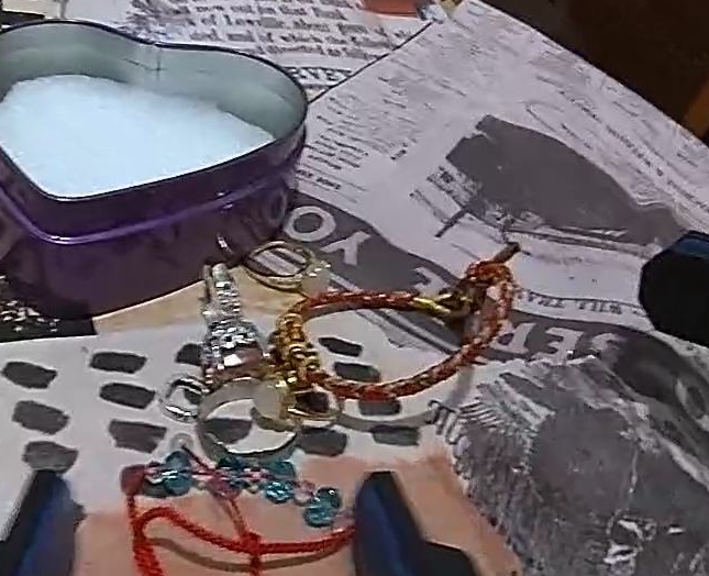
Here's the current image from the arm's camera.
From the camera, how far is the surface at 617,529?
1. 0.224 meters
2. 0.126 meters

2

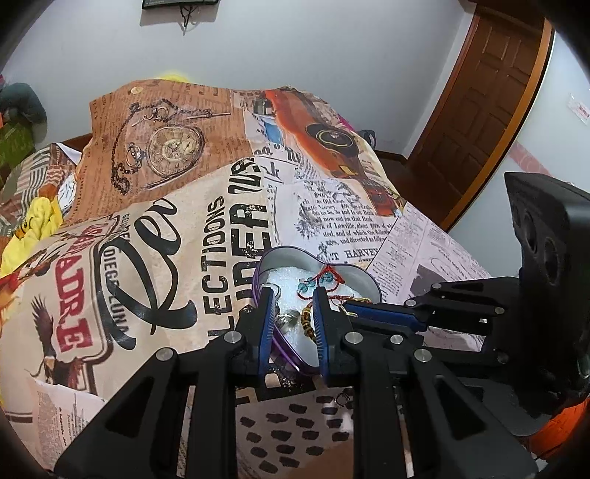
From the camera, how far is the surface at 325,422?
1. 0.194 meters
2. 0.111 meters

2

